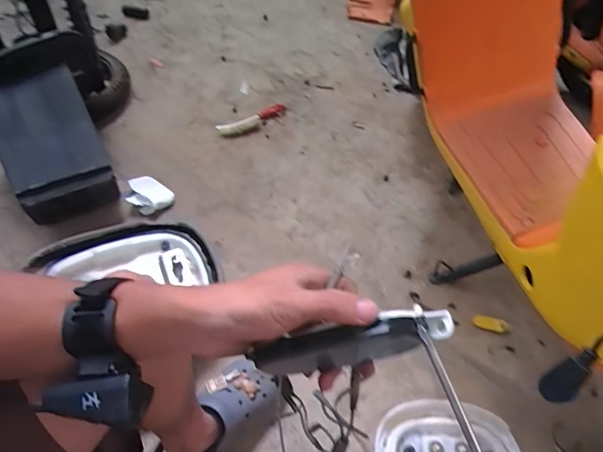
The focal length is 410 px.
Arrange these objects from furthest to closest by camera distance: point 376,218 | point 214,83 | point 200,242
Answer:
point 214,83
point 376,218
point 200,242

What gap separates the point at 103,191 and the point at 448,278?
0.764 metres

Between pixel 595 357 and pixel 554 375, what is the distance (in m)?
0.041

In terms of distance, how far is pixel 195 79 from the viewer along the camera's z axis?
1.203 metres

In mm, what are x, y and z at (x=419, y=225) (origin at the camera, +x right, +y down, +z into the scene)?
(290, -1, 1002)

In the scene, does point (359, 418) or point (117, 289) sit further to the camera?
point (359, 418)

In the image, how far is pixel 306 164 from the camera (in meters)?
1.068

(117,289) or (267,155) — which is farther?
(267,155)

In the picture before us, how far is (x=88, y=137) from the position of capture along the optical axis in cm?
85.4

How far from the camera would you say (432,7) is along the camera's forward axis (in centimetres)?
80.3

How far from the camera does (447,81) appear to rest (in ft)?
2.858

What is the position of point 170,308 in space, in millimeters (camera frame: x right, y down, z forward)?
(-89, 56, 278)

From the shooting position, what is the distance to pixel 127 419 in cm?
27.5

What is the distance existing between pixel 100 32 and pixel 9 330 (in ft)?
3.567

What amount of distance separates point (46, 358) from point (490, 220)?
2.632 ft

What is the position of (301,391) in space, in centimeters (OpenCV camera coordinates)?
(-0.1, 29.1, 72.0)

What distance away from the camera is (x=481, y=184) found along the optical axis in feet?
2.888

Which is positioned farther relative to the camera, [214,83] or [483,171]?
[214,83]

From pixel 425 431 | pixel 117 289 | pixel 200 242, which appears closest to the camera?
pixel 117 289

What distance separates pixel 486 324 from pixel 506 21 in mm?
610

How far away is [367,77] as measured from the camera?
1.330 meters

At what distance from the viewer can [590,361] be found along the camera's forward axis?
0.411m

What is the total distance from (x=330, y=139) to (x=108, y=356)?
37.23 inches
